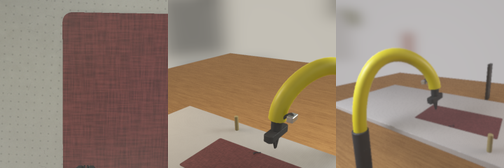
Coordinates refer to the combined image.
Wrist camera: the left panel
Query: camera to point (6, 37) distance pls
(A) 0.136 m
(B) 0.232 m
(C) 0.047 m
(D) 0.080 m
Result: B
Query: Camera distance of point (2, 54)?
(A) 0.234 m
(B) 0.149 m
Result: A
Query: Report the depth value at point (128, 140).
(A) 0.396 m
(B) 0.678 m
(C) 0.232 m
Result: C
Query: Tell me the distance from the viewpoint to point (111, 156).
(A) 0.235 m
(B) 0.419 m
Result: A
